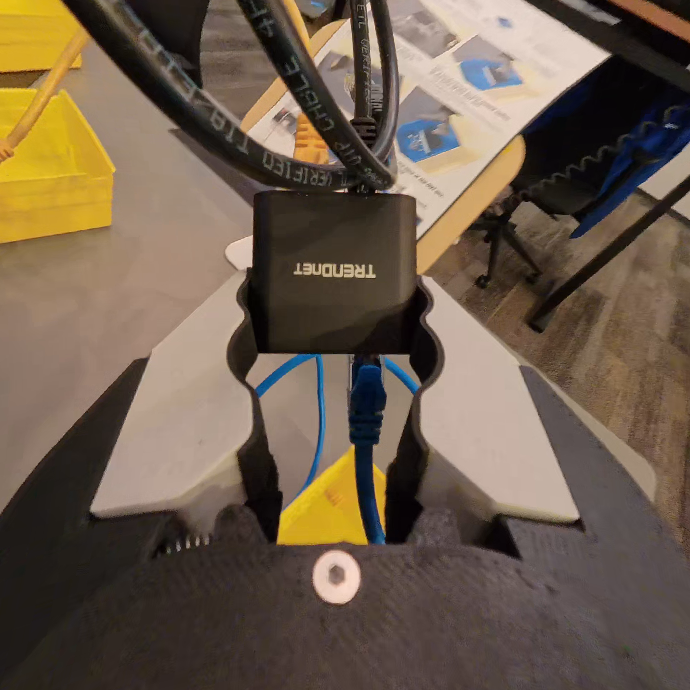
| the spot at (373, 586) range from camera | 2.1 in |
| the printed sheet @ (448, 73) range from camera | 18.3 in |
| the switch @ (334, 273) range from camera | 4.6 in |
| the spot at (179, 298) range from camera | 21.4 in |
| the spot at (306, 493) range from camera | 13.9 in |
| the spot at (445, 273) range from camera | 77.1 in |
